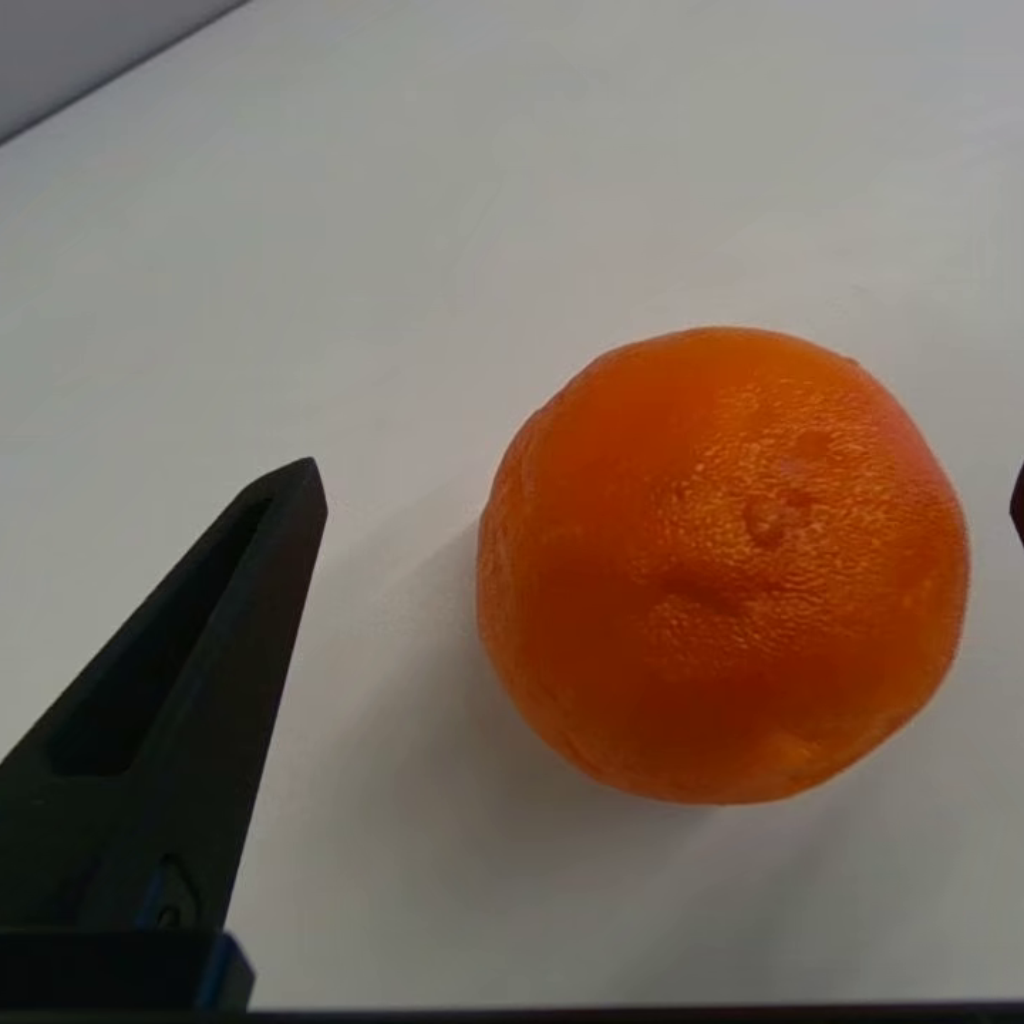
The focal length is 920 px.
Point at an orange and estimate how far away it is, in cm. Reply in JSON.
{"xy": [721, 528], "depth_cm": 11.5}
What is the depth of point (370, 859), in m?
0.170
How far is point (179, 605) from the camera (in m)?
0.092
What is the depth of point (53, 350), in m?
0.179
